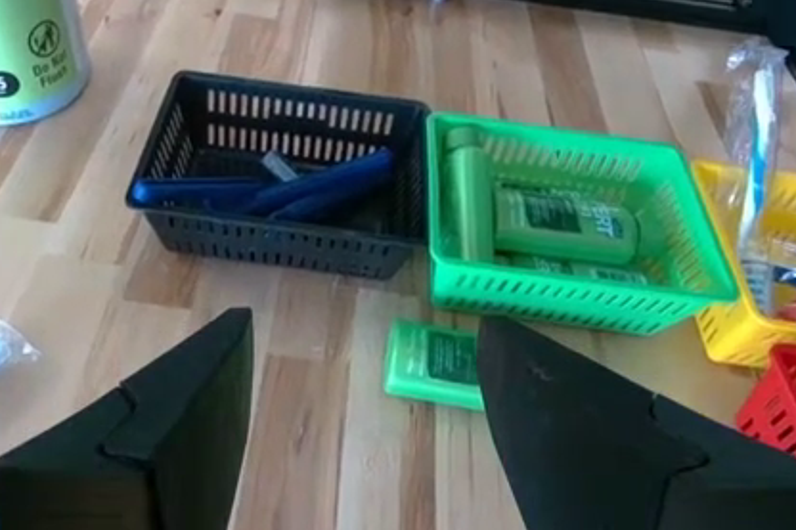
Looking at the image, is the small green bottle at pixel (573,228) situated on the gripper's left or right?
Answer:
Right, judging by the image.
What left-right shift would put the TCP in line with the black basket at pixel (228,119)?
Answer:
Roughly 2.6 in to the left.
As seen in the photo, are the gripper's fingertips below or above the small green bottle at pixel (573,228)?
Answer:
In the photo, the gripper's fingertips are below the small green bottle at pixel (573,228).
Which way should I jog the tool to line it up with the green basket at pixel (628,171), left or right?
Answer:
My answer: right.
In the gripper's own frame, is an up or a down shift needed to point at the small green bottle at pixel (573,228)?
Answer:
You'd move down.
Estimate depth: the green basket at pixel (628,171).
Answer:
It's 15.0 in away.
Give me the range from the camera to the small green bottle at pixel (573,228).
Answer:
Roughly 13.3 in.
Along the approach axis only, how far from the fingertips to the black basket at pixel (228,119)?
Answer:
Close to 11.9 in.
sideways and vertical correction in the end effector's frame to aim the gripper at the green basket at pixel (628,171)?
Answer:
Move the gripper 7.3 in to the right and 1.3 in down.
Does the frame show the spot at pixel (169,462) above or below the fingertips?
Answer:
The spot at pixel (169,462) appears below the fingertips in the frame.
